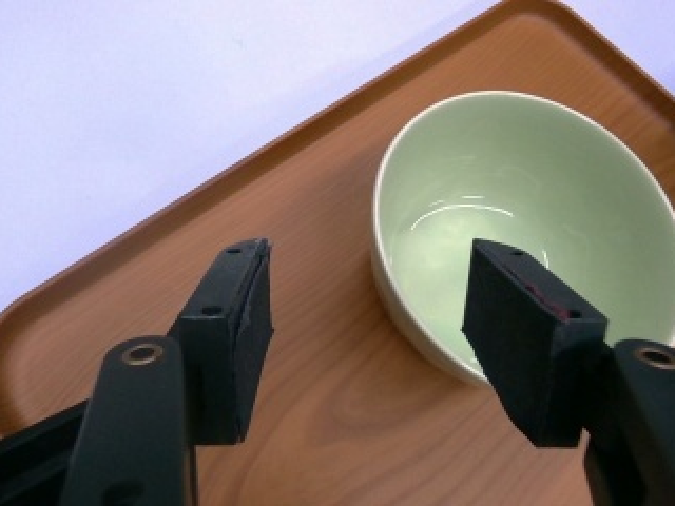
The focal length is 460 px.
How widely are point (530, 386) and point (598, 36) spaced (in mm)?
294

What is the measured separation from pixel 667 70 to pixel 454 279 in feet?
0.759

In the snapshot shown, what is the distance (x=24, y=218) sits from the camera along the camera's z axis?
0.665 ft

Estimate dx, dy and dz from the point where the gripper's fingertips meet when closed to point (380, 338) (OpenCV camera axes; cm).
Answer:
(1.3, 3.1, 9.6)

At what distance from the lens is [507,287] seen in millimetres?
87

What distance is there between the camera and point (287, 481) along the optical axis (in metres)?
0.182

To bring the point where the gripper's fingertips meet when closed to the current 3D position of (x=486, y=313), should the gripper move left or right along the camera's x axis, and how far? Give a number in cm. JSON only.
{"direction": "right", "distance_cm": 2.4}

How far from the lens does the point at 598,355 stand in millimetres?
74

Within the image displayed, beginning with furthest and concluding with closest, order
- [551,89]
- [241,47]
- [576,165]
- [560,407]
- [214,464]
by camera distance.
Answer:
[551,89] → [241,47] → [576,165] → [214,464] → [560,407]

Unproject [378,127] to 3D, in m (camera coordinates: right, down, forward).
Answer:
(0.022, -0.069, 0.252)

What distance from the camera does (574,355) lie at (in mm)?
74

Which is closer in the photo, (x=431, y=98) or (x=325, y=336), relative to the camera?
(x=325, y=336)

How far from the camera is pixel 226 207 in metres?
0.219

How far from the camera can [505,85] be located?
0.279 meters

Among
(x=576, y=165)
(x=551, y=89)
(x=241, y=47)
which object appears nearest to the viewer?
(x=576, y=165)

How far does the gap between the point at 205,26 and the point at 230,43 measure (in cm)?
1.8

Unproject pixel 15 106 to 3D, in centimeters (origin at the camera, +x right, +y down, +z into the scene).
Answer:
(-16.0, -7.3, 22.1)

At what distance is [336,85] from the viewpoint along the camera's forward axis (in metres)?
0.260

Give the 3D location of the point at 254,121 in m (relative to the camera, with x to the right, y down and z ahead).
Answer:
(-0.044, -0.070, 0.242)

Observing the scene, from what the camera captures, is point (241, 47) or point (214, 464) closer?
point (214, 464)

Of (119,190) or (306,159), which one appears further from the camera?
(306,159)

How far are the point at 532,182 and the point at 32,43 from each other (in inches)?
10.44

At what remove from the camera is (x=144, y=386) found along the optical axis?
0.200 ft

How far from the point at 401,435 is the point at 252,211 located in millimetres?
122

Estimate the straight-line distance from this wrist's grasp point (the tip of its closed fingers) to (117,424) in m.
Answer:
0.069

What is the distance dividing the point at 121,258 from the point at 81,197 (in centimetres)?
4.0

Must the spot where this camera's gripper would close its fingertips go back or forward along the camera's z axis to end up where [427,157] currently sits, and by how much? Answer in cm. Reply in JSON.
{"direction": "forward", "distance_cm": 8.7}
